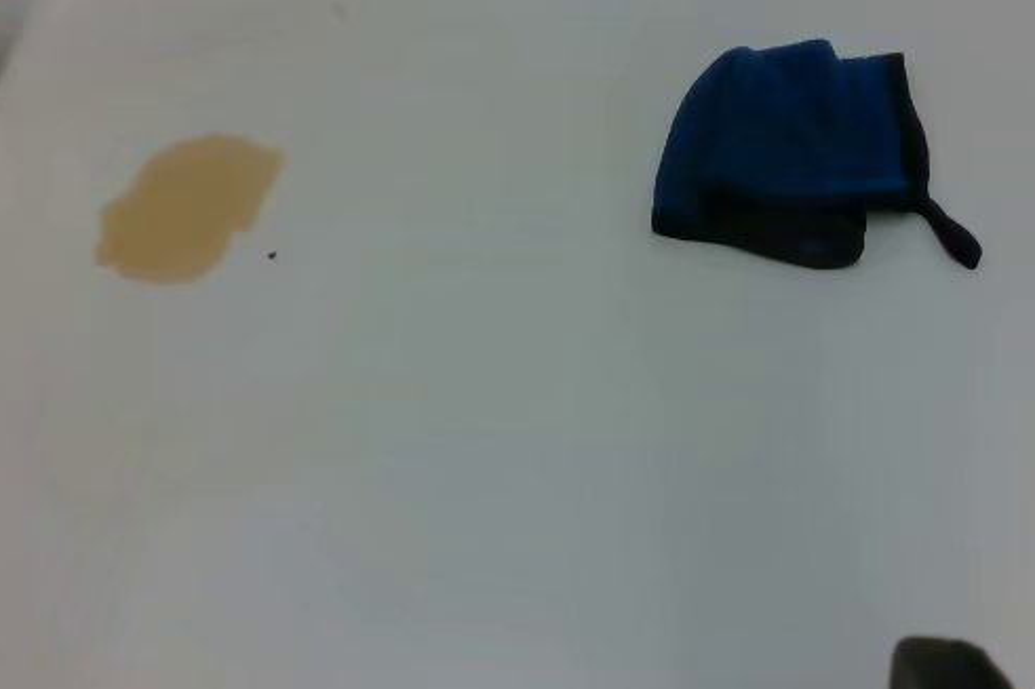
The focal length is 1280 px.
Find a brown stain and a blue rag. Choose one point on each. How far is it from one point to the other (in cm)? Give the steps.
Brown stain: pixel (199, 192), depth ≈ 62.8 cm
Blue rag: pixel (795, 140), depth ≈ 61.3 cm
Offset in the image plane ≈ 28.9 cm
Depth offset = 62.8 − 61.3 = 1.5 cm
Total distance = √(offset in the image plane² + depth offset²) = √(28.9² + 1.5²) = 28.9 cm
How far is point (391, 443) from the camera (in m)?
0.549
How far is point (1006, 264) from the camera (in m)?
0.588
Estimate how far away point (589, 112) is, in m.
0.648
